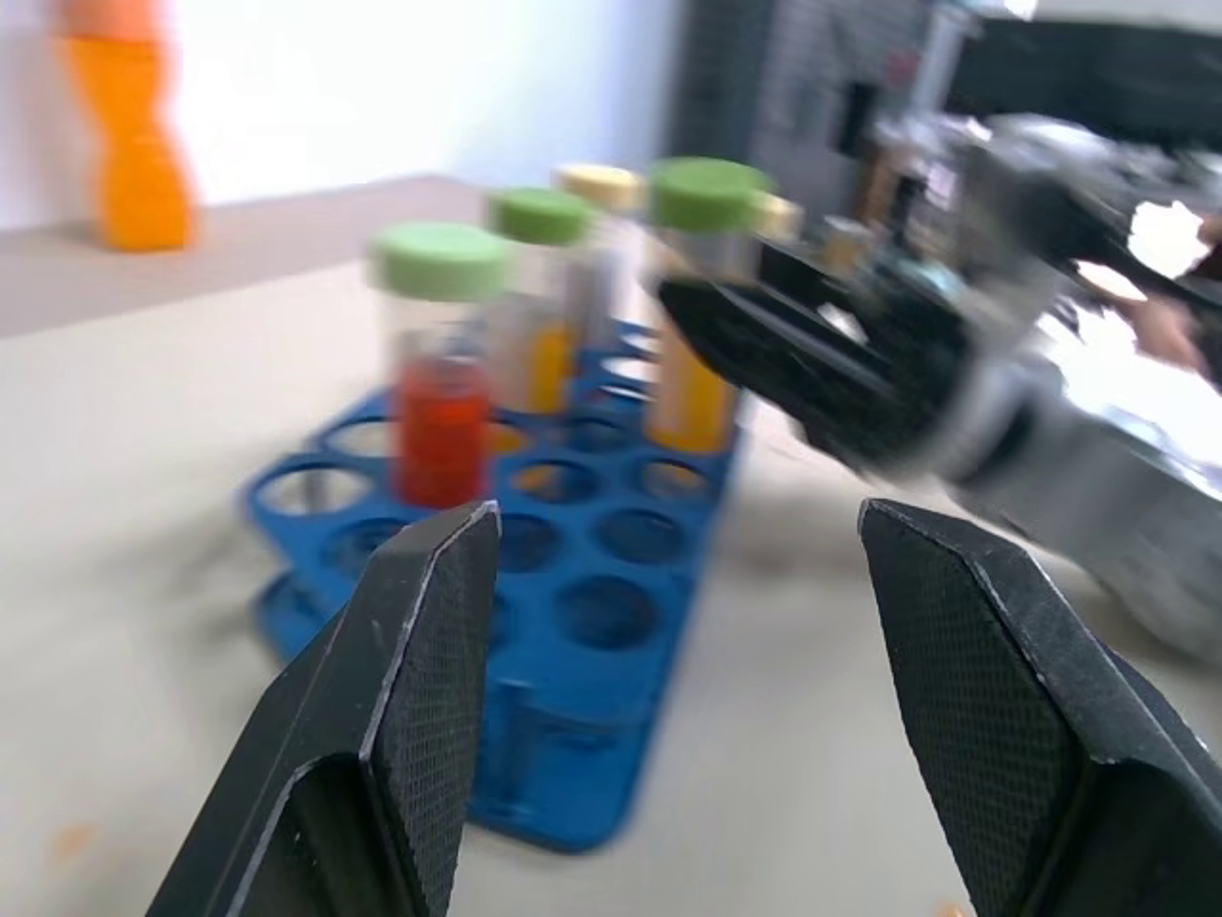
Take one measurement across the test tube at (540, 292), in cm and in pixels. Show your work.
Actual span ≈ 7.9 cm
Endpoints: (540, 190), (540, 413)
Apparent span = 413 − 190 = 223 px
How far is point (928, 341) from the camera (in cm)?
23.6
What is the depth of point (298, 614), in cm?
22.5
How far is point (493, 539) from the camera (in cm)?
9.7
